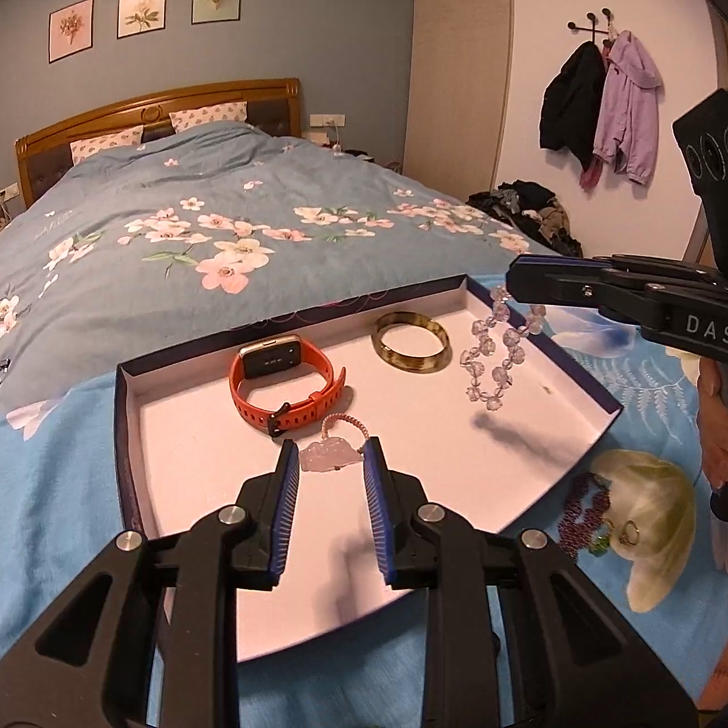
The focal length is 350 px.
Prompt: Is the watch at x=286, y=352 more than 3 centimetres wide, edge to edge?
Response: yes

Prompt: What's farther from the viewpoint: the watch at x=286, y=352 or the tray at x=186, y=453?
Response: The watch is further.

